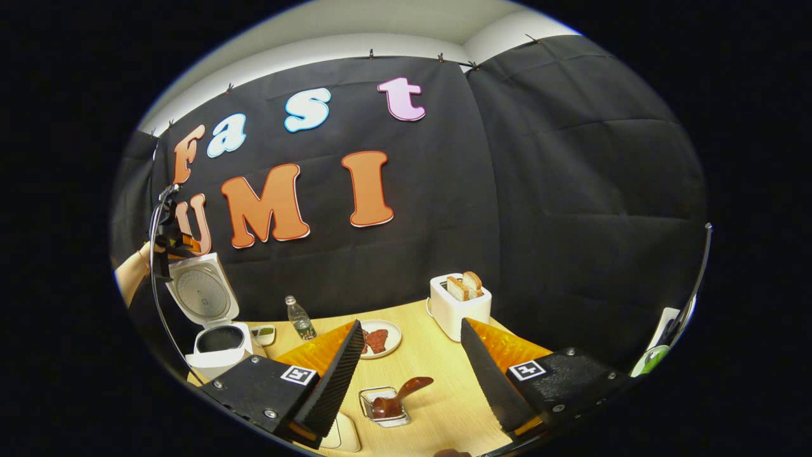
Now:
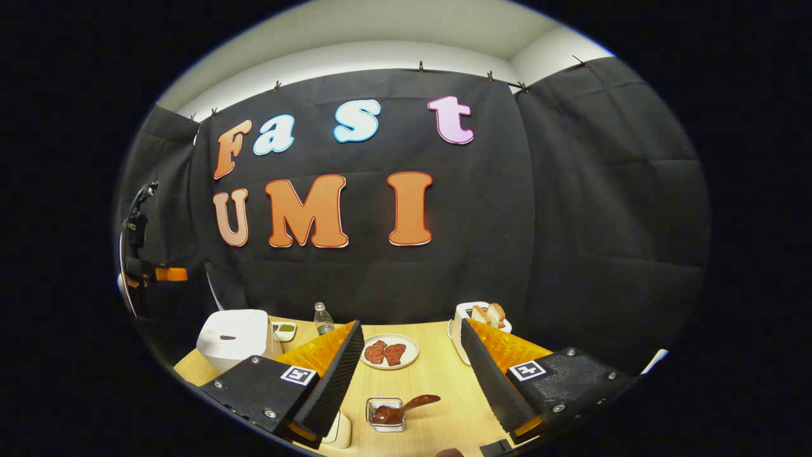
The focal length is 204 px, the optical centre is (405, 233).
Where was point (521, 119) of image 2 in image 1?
[472, 93]
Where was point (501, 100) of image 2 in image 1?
[451, 78]
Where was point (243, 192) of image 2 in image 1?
[201, 197]
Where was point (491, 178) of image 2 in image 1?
[446, 151]
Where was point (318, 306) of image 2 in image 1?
[289, 300]
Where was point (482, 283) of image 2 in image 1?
[452, 254]
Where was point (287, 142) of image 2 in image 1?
[239, 140]
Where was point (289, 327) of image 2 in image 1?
[268, 329]
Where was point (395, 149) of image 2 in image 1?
[347, 132]
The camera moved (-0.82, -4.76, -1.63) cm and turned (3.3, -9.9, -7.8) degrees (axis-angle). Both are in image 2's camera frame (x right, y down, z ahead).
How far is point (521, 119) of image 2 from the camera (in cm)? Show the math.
Same point in image 1: (472, 93)
Lens distortion: too large to triangulate
Depth by eye ≈ 73.2 cm
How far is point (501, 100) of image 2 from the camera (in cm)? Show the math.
Same point in image 1: (451, 78)
Lens distortion: too large to triangulate
Depth by eye ≈ 71.3 cm
